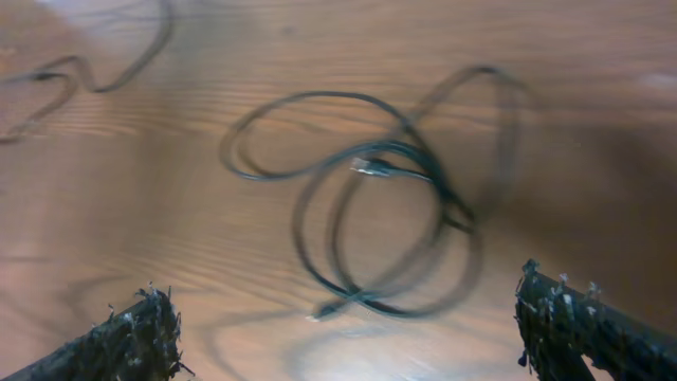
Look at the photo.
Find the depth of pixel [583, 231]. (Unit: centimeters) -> Roughly 25.6 centimeters.
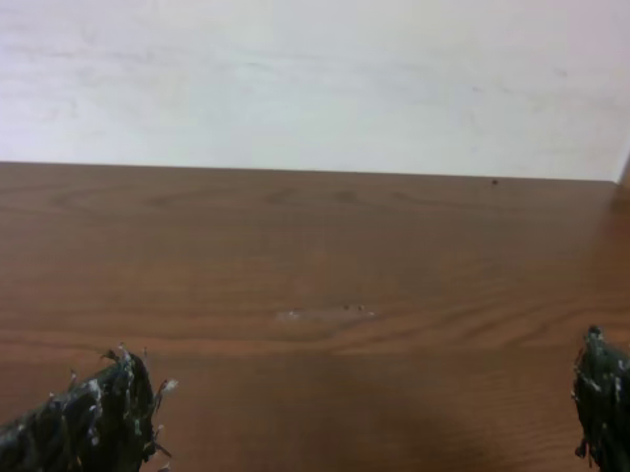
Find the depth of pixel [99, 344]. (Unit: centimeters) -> Roughly 32.9 centimeters.
